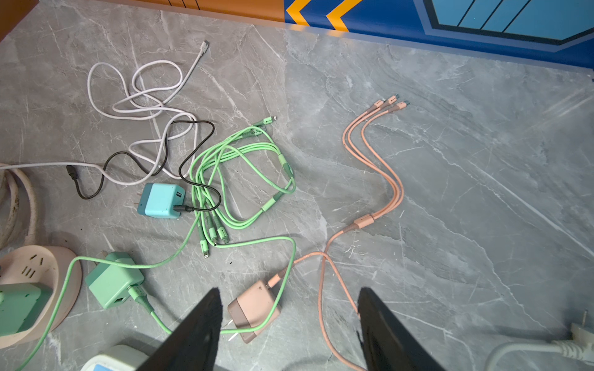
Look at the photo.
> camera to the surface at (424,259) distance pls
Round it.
about 10 inches
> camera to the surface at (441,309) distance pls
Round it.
about 9 inches
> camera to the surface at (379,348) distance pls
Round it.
about 3 inches
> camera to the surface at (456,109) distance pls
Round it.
about 13 inches
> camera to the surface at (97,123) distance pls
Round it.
about 14 inches
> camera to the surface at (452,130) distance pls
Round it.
about 12 inches
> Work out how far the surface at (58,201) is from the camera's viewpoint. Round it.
about 12 inches
